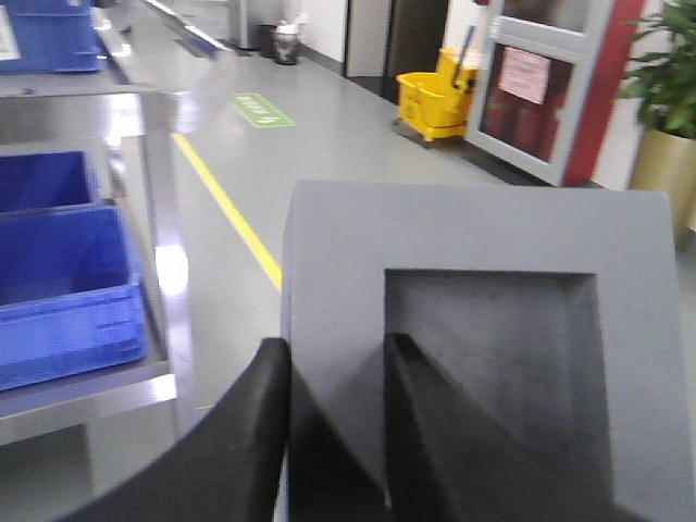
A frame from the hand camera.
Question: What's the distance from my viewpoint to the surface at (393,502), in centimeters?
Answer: 11.0 cm.

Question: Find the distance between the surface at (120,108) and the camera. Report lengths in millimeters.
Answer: 690 mm.

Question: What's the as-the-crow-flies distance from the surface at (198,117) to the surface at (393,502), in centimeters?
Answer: 69.8 cm.

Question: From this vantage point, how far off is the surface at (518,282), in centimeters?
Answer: 12.7 cm.

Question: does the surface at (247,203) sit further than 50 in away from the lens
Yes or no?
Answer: Yes.

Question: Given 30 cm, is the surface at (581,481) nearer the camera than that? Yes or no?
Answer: Yes.

